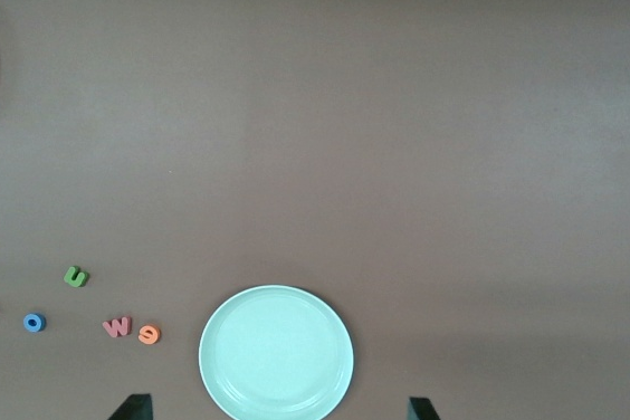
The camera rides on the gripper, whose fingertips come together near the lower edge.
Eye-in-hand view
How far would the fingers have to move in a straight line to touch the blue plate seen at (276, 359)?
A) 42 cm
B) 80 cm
A

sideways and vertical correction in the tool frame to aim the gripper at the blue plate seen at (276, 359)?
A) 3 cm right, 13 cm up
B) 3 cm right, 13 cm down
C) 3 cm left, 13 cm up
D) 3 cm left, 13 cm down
D

